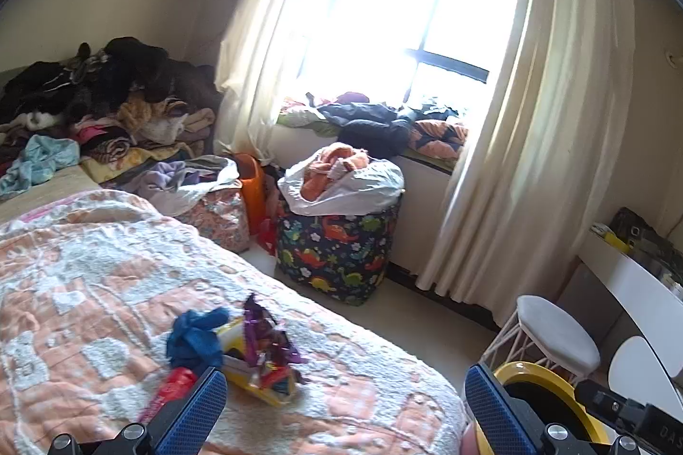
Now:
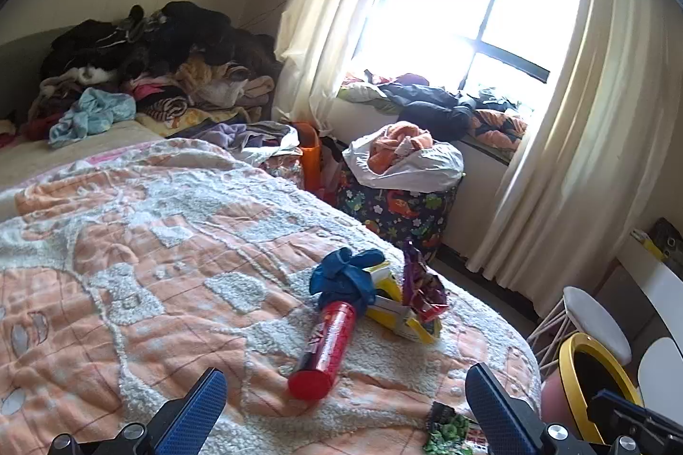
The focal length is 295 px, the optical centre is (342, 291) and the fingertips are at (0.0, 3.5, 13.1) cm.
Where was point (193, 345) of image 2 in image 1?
[62, 410]
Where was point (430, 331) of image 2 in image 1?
[284, 392]
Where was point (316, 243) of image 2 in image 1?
[188, 300]
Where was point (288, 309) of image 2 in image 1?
[144, 374]
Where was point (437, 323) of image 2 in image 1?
[293, 382]
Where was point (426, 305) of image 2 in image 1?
[267, 368]
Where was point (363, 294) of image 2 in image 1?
[205, 358]
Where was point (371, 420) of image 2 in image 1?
out of view
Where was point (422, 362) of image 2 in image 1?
[276, 426]
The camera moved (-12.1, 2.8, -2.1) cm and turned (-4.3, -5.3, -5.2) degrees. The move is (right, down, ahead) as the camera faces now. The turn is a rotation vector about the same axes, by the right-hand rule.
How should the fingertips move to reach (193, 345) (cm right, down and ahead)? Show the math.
Same point in image 1: (62, 410)
Lens distortion: too large to triangulate
Estimated depth ≈ 19.6 cm
Right of the camera ≈ -11.0 cm
Down from the camera ≈ 4.0 cm
Offset = (right, down, depth) - fingertips = (-11.0, 4.0, 19.6) - (0.0, 3.5, 13.1) = (-11.0, 0.5, 6.5) cm
Would closing now pinch that exact spot? no
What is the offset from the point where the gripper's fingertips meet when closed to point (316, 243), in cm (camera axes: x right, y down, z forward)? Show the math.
Same point in image 1: (188, 300)
Lens distortion: too large to triangulate
Estimated depth ≈ 35.2 cm
Right of the camera = (x - centre x) · depth / focal length = (316 - 342) · 35.2 / 295 = -3.1 cm
Down from the camera = (y - centre y) · depth / focal length = (243 - 291) · 35.2 / 295 = -5.7 cm
Offset = (right, down, depth) - fingertips = (-3.1, -5.7, 35.2) - (0.0, 3.5, 13.1) = (-3.1, -9.2, 22.1) cm
Would closing now pinch that exact spot? no
